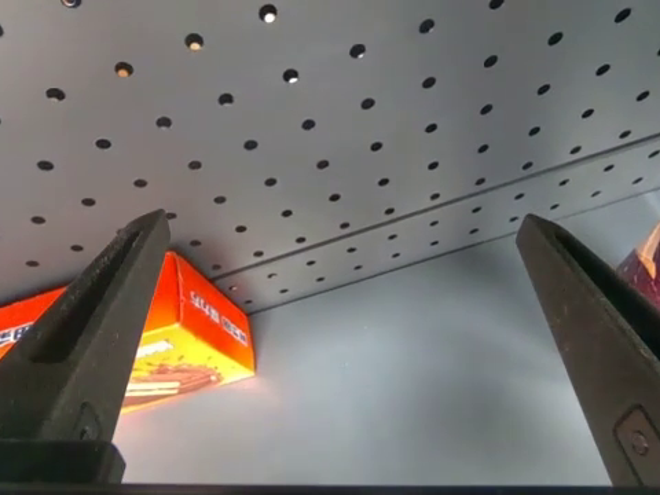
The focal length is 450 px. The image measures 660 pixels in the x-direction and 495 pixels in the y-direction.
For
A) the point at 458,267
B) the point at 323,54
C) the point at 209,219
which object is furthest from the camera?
the point at 458,267

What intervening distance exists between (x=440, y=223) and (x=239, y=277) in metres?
0.120

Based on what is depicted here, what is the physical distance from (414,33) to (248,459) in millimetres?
232

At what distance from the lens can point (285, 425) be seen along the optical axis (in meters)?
0.264

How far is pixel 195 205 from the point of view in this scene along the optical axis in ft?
0.664

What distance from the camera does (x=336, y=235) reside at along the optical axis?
24.9cm

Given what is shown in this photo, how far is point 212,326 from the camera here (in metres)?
0.231

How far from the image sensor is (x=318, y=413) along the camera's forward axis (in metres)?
0.264

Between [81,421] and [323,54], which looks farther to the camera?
[323,54]

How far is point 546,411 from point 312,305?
14.6cm

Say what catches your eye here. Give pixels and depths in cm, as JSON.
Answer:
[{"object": "orange snack box", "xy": [198, 330], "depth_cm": 21.1}]

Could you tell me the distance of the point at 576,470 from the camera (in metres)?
0.228

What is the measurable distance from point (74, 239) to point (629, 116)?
0.867ft

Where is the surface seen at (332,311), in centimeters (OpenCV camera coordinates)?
(0.1, 4.2, 29.6)

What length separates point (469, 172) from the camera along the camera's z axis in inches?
9.01

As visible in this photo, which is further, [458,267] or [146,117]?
[458,267]

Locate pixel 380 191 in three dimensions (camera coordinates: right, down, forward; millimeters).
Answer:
(24, -27, 225)

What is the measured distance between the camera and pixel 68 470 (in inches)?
2.48
